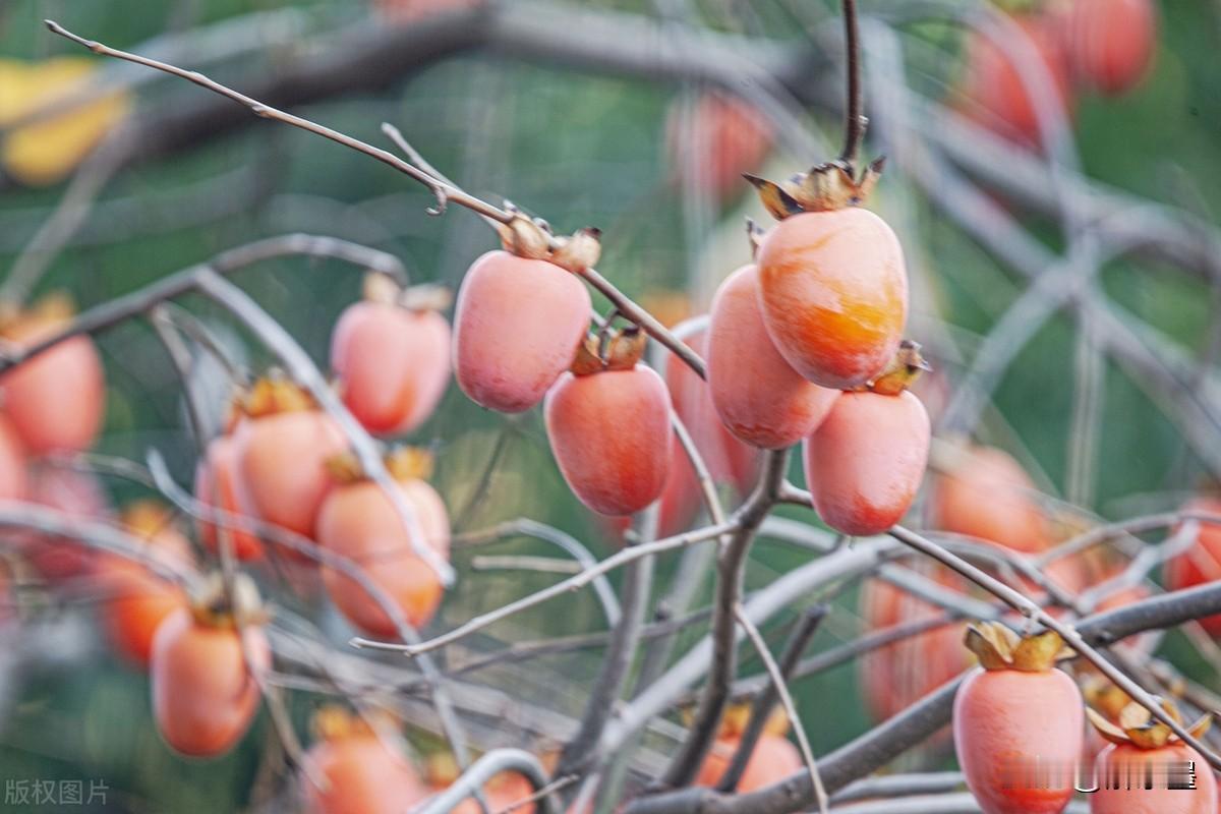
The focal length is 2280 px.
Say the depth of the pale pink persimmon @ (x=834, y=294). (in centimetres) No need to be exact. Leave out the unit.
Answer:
68
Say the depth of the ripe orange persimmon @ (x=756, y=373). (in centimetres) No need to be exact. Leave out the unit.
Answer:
72
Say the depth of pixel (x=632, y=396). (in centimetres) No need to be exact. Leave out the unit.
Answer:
77
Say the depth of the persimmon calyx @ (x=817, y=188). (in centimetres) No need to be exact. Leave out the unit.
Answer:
70
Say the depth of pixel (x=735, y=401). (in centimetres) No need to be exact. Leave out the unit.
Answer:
72
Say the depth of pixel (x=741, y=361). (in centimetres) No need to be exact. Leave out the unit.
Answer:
72
